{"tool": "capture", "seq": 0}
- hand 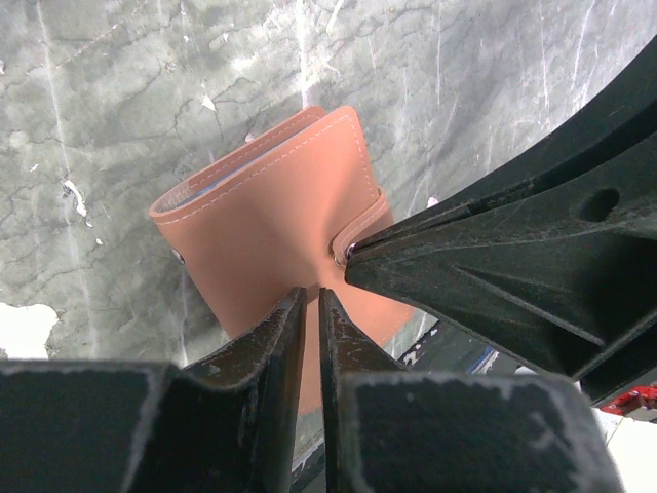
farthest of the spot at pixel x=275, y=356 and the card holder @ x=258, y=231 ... the card holder @ x=258, y=231
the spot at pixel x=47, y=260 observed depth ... 0.11 meters
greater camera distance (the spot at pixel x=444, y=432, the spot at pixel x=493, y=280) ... the spot at pixel x=493, y=280
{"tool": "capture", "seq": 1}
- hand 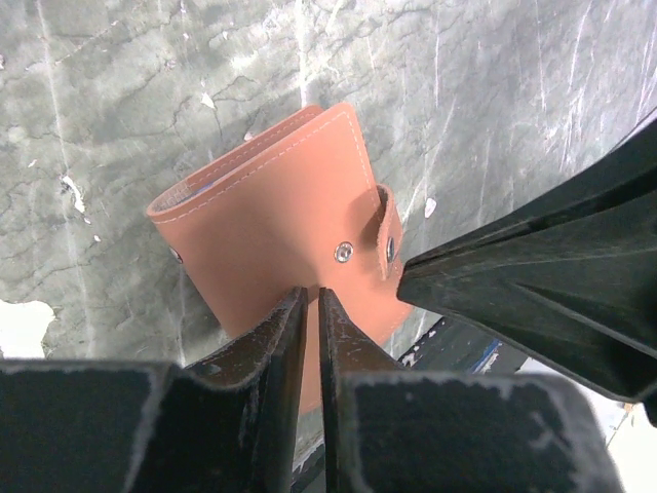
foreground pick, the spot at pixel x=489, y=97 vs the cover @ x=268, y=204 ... the cover @ x=268, y=204
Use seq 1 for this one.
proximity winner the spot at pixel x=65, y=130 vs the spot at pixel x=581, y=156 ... the spot at pixel x=65, y=130
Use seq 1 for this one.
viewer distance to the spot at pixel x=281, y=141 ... 0.13 meters
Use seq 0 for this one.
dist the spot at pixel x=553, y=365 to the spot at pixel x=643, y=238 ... 0.05 meters
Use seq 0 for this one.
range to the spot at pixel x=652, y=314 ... 0.10 meters
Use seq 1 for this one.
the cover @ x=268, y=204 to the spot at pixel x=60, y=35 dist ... 0.07 meters
